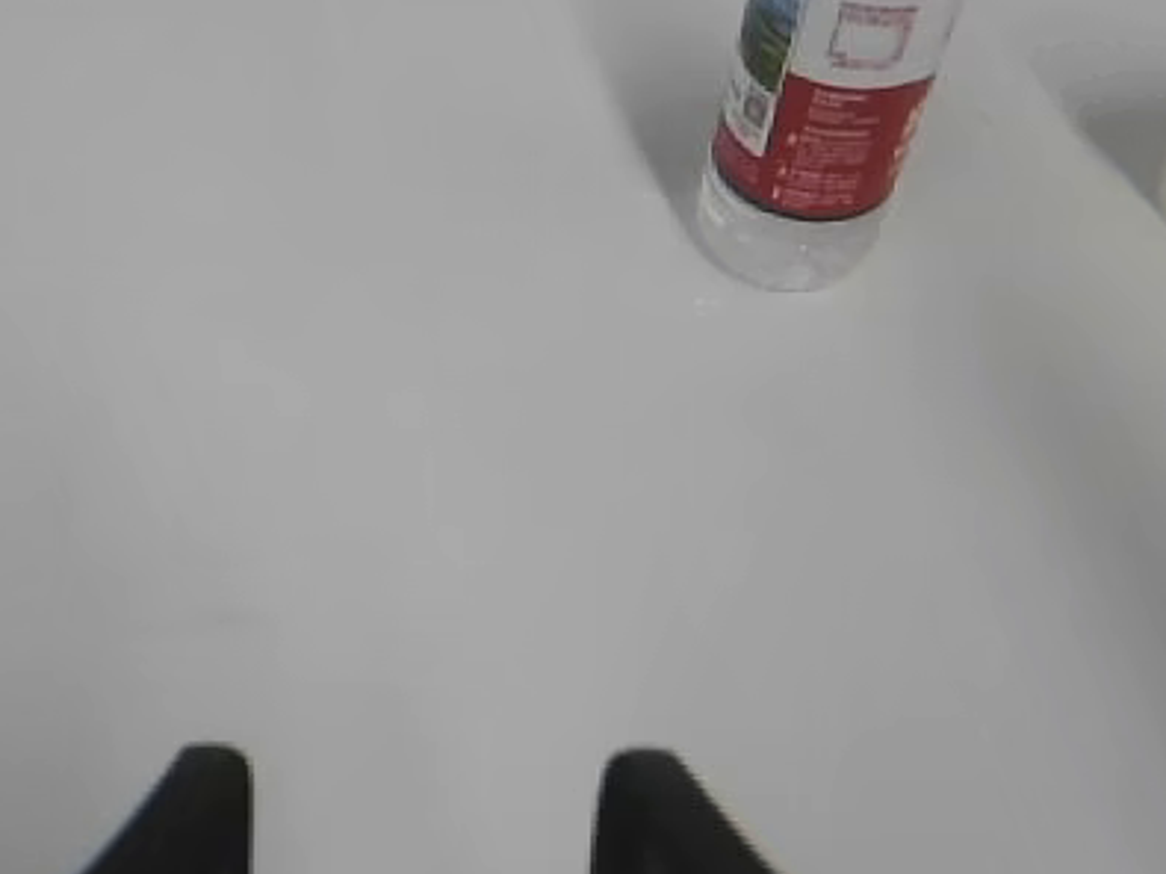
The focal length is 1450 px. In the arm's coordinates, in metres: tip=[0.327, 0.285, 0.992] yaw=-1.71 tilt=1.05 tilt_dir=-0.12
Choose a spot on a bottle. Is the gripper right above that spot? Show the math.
Bottle: pixel (833, 54)
Where the gripper would land: below the picture
Error right in the picture: about 0.113 m
Error up in the picture: about 0.297 m
Picture right, in the arm's axes = (cos(yaw), sin(yaw)) = (cos(-1.71), sin(-1.71)) = (-0.139, -0.990)
Picture up, in the arm's axes = (-sin(yaw), cos(yaw)) = (0.990, -0.139)
Move = error right * picture right + error up * picture up = 0.113 * (-0.139, -0.990) + 0.297 * (0.990, -0.139) = (0.278, -0.153) m
Target = tip + move = (0.327, 0.285) + (0.278, -0.153) = (0.605, 0.132) m
Length of the move = sqrt(0.278^2 + (-0.153)^2) = 0.317 m
Lined up (within 0.02 m)? 0.317 >= 0.02, so no
